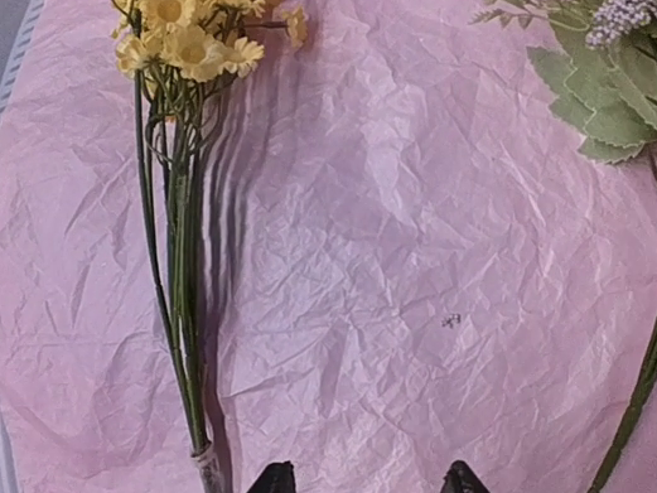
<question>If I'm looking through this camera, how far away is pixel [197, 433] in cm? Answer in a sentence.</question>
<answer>In this image, the depth of pixel [197, 433] is roughly 15.5 cm.</answer>
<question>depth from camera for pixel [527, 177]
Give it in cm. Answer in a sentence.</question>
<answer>Along the camera's viewing axis, pixel [527, 177] is 15.3 cm out.</answer>
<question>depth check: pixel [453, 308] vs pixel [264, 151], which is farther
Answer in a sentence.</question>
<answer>Looking at pixel [453, 308] and pixel [264, 151], the one further back is pixel [264, 151].</answer>
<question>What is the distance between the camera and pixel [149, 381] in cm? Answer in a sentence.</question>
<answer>In camera coordinates, pixel [149, 381] has a depth of 16.9 cm.</answer>
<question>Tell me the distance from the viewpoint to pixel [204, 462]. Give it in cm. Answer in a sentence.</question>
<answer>From where the picture was taken, pixel [204, 462] is about 15.6 cm away.</answer>
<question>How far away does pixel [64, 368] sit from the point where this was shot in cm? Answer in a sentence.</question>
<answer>The depth at pixel [64, 368] is 17.7 cm.</answer>
